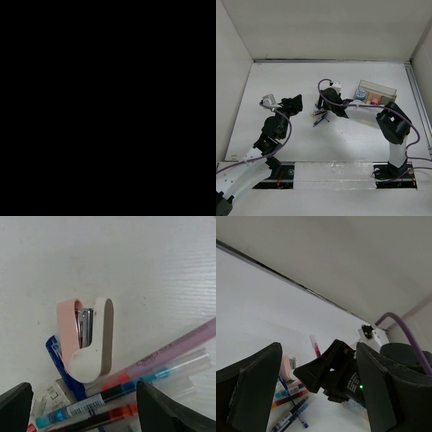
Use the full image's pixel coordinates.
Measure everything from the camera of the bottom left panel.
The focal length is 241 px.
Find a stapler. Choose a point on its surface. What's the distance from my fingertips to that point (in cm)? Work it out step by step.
Where the fingertips would meet: pixel (83, 386), depth ≈ 14.9 cm
Stapler: pixel (88, 338), depth ≈ 17.7 cm
Forward = object depth - fingertip depth = 17.7 - 14.9 = 2.8 cm
Right of the fingertips ≈ 0.2 cm
Down from the fingertips ≈ -3.1 cm
Straight-line distance = √(forward² + right² + down²) = √(2.8² + 0.2² + (-3.1)²) = 4.2 cm
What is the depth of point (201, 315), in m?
0.172
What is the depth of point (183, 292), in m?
0.175
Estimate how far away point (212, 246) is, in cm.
16.8
